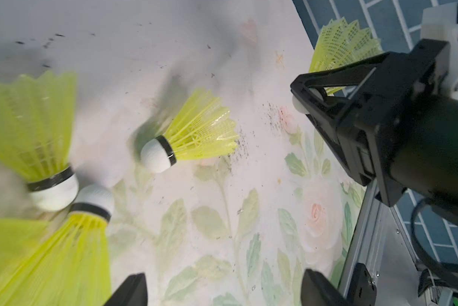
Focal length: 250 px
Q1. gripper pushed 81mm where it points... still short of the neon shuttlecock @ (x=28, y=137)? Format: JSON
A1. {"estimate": false}

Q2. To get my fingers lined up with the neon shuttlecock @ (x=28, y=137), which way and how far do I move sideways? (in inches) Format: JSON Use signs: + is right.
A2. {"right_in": -4.2}

